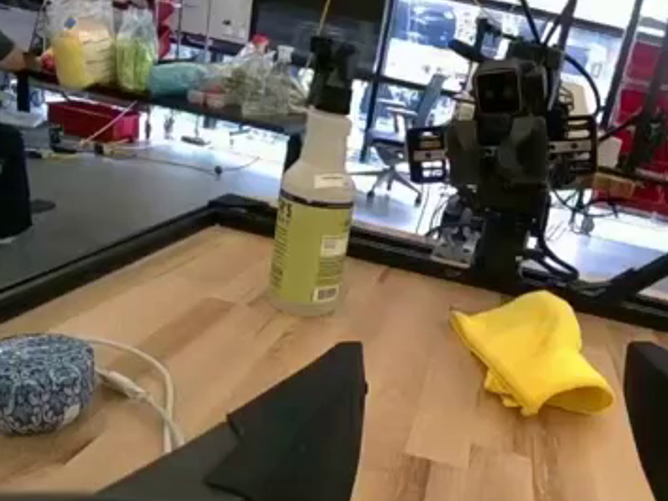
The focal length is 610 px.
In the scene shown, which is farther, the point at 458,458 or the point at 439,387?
the point at 439,387

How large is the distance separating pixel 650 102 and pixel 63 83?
2590 mm

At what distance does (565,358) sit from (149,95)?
2.251 meters

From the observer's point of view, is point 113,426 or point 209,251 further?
point 209,251

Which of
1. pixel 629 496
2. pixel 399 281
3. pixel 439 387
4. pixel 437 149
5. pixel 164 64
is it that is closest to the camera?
pixel 629 496

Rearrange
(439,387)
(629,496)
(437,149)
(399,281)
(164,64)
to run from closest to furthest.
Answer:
(629,496), (439,387), (437,149), (399,281), (164,64)

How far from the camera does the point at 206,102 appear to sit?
2419 millimetres

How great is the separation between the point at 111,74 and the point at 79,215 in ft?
3.118

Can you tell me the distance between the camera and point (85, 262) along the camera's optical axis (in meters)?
0.630

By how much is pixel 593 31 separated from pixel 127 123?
3158 millimetres

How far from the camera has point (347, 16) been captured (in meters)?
3.375

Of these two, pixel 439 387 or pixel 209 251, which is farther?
pixel 209 251

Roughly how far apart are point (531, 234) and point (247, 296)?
0.354 meters

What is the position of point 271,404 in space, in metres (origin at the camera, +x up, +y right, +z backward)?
(-0.020, -0.008, -0.081)

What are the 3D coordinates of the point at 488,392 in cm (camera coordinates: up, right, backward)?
(-12.3, 13.4, -51.0)

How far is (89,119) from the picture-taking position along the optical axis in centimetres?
431.8

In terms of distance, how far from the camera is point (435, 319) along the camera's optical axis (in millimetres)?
648

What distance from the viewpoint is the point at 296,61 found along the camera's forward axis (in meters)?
2.367

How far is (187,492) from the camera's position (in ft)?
0.199

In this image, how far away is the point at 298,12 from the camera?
3.397m

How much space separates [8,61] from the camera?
2.403 m

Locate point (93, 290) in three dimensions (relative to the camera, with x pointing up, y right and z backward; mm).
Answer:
(-38, -216, -606)

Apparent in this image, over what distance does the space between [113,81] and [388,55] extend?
5.070 feet
